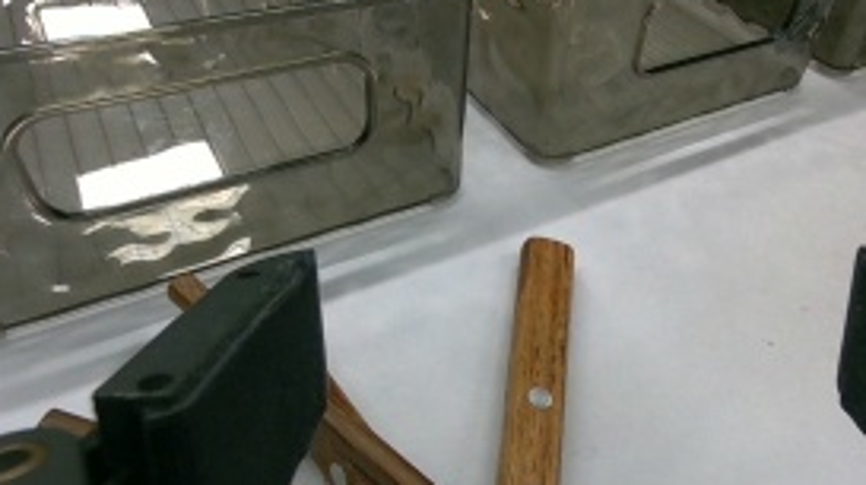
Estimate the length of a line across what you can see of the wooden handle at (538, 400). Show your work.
Actual size ~ 1.4 cm
Edges: (507, 398), (564, 402)
Size in the image = sqrt((564 - 507)**2 + (402 - 398)**2) = 57 px
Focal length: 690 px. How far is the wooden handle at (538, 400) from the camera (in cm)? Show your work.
Depth = focal length * actual size / size in the image = 690 * 1.4 / 57 = 16.9 cm
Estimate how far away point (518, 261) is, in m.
0.218
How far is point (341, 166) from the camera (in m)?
0.200
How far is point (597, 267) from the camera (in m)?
0.220
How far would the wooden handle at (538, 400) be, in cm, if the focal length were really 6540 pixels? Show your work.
Depth = focal length * actual size / size in the image = 6540 * 1.4 / 57 = 160.6 cm
